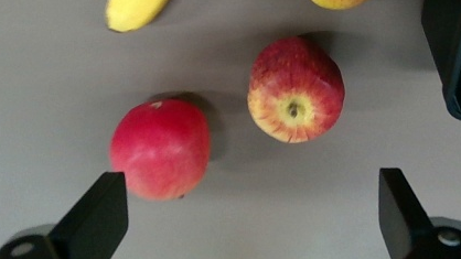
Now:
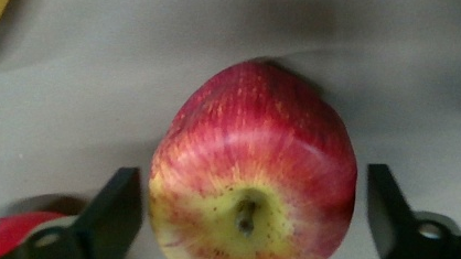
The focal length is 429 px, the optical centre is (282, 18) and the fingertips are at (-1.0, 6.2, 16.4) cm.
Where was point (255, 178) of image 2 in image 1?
[301, 94]
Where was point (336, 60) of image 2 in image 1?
[339, 37]
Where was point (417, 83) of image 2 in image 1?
[379, 52]
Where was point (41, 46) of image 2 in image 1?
[183, 14]
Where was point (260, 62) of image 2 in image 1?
[300, 36]
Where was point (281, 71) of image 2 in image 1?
[312, 41]
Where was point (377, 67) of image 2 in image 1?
[359, 43]
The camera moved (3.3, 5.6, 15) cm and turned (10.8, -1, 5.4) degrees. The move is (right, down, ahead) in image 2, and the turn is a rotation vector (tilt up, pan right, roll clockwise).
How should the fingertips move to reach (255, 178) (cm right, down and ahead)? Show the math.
In image 1: (301, 94)
Lens distortion: small
Without the rotation = (301, 94) rotated by (-10.8, 1, -5.4) degrees = (321, 179)
Shift in x = 321 − 255 = 66 px
Pixels from centre = 321 − 282 = 39 px
Depth = (focal length × move right − pixels from centre × move ahead) ÷ shift = (429 × 3.3 − 39 × 15) ÷ 66 = (1415.7 − 585) ÷ 66 = 830.7 ÷ 66 = 12.6 cm
Right of the camera = (x − centre x) × depth ÷ focal length = (255 − 282) × 12.6 ÷ 429 = -0.8 cm
Down from the camera = (y − centre y) × depth ÷ focal length = (178 − 18) × 12.6 ÷ 429 = 4.7 cm
Offset = (right, down, depth) − fingertips = (-0.8, 4.7, 12.6) − (-1.0, 6.2, 16.4) = (0.2, -1.5, -3.8) cm
Between the fingers? maybe
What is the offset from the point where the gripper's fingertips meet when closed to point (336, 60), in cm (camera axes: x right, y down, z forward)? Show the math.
In image 1: (339, 37)
Lens distortion: small
Without the rotation = (339, 37) rotated by (-10.8, 1, -5.4) degrees = (354, 114)
Shift in y = 114 − 60 = 54 px
Pixels from centre = 114 − 18 = 96 px
Depth = (focal length × move down − pixels from centre × move ahead) ÷ shift = (429 × 5.6 − 96 × 15) ÷ 54 = (2402.4 − 1440) ÷ 54 = 962.4 ÷ 54 = 17.8 cm
Right of the camera = (x − centre x) × depth ÷ focal length = (336 − 282) × 17.8 ÷ 429 = 2.2 cm
Down from the camera = (y − centre y) × depth ÷ focal length = (60 − 18) × 17.8 ÷ 429 = 1.7 cm
Offset = (right, down, depth) − fingertips = (2.2, 1.7, 17.8) − (-1.0, 6.2, 16.4) = (3.2, -4.5, 1.4) cm
Between the fingers? no
